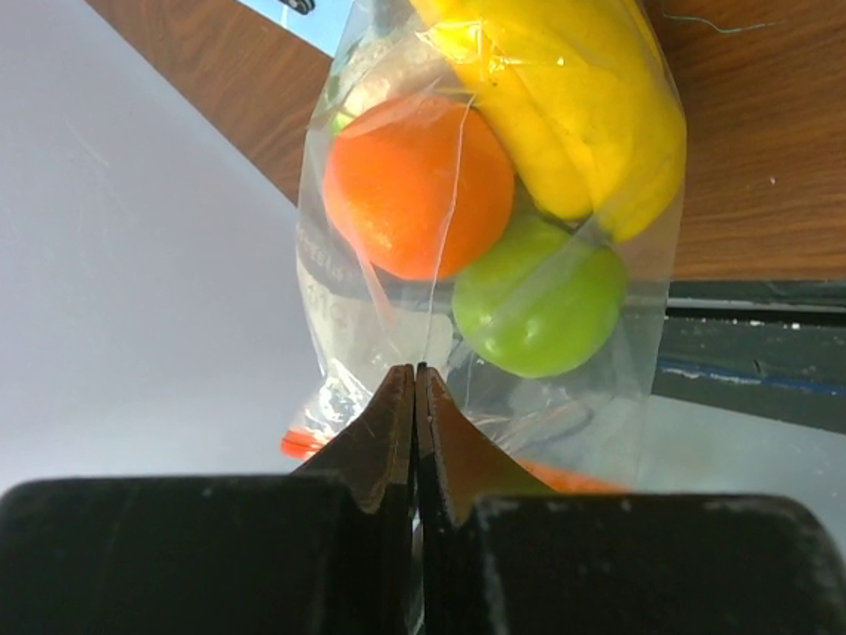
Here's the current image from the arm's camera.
If the gripper moved right, as seen from its wrist camera, would that carry it toward the green apple seen at (543, 277)? yes
When handing tools across in bottom-to-top image order, which of the green apple seen at (543, 277) or the orange seen at (420, 173) passes over last? the orange
